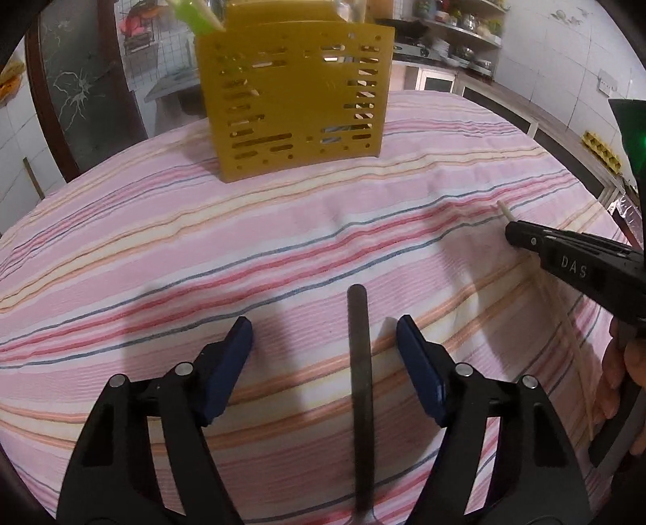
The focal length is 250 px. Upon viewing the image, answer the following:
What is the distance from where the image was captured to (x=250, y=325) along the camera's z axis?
0.369ft

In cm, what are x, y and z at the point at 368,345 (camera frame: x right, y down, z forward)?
(2.2, 4.3, 11.6)

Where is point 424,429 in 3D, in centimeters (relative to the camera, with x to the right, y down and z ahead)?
(4.8, 8.0, 8.9)

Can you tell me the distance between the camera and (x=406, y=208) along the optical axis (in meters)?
0.175

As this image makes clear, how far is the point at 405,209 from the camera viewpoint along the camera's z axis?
0.174 m

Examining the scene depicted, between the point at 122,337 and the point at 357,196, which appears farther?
the point at 357,196

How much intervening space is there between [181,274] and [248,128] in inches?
4.71

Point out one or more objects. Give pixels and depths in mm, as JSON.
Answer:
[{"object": "yellow slotted holder", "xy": [296, 105], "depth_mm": 167}, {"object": "dark metal handle", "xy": [361, 363], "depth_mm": 110}, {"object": "desk", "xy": [169, 250], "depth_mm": 149}]

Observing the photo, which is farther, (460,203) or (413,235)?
(460,203)

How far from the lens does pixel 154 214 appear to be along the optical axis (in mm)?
170

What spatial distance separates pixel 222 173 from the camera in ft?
0.634

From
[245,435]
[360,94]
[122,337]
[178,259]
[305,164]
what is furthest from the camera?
[305,164]

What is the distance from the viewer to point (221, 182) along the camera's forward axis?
196mm

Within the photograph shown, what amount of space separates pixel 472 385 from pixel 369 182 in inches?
6.52

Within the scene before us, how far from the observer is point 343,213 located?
17.0cm

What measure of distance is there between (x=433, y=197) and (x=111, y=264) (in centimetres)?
26.0

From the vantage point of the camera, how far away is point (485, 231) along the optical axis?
16.4cm

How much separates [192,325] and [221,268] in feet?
0.129
